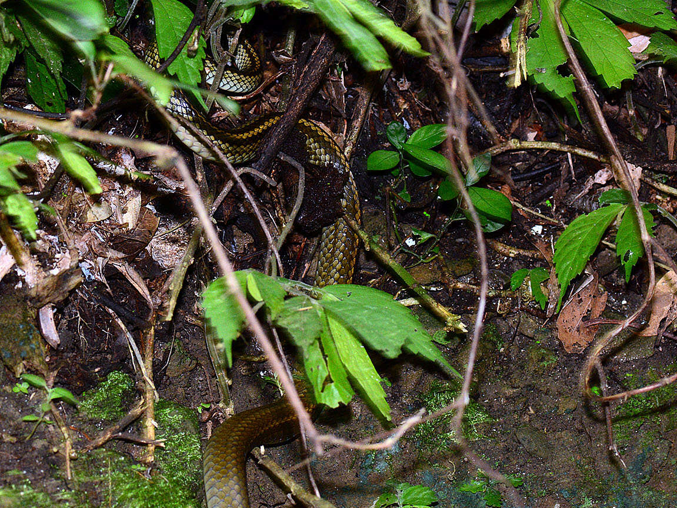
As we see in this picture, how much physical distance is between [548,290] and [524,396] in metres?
0.54

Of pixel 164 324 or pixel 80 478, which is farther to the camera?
pixel 164 324

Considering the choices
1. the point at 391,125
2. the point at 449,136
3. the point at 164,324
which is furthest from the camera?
the point at 391,125

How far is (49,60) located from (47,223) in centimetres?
65

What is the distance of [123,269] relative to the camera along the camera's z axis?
2615 mm

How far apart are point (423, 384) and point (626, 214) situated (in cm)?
123

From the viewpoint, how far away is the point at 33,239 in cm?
206

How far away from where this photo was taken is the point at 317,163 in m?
3.19

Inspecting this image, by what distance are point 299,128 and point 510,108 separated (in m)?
1.18

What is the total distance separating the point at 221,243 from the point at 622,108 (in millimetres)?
2283

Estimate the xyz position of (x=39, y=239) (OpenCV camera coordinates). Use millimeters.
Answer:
(-1182, -58, 2444)

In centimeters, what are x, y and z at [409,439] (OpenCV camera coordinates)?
(33, 86, 292)

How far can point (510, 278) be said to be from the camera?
3.18 m

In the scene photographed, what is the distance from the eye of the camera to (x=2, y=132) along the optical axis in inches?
94.7

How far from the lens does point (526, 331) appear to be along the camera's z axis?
10.3 feet

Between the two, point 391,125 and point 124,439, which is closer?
point 124,439

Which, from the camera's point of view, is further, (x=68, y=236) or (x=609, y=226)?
(x=609, y=226)

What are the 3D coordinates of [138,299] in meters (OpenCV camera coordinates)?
(-0.84, 0.19, 2.62)

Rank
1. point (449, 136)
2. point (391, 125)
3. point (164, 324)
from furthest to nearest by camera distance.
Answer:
point (391, 125) → point (164, 324) → point (449, 136)

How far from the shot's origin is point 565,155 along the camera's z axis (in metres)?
3.32

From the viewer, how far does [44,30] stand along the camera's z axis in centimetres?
237

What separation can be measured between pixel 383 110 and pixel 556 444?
190 cm

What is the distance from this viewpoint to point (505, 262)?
3242 millimetres
